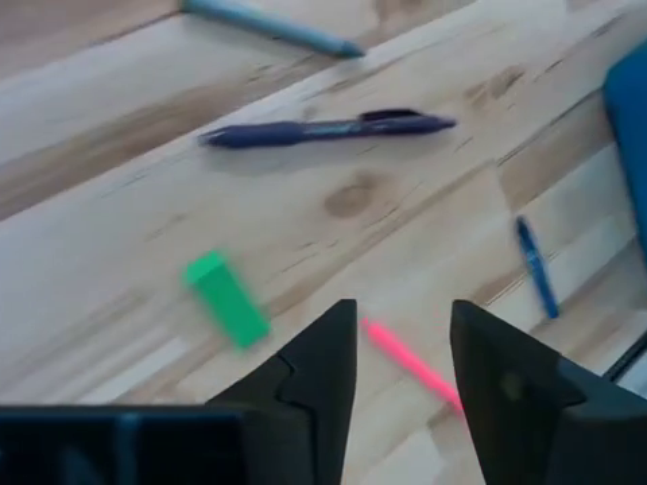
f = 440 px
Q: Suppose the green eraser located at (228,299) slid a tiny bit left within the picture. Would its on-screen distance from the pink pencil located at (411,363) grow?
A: Yes
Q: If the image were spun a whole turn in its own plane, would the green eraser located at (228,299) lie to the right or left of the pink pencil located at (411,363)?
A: Left
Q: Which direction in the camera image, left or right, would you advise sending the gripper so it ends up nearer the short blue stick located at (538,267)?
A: Right
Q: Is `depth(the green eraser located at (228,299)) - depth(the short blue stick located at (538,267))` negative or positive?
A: Negative
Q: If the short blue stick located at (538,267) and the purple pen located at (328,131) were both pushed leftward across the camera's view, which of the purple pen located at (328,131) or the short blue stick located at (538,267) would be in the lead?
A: The purple pen
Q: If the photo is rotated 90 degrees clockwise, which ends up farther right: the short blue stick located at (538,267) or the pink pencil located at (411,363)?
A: The short blue stick
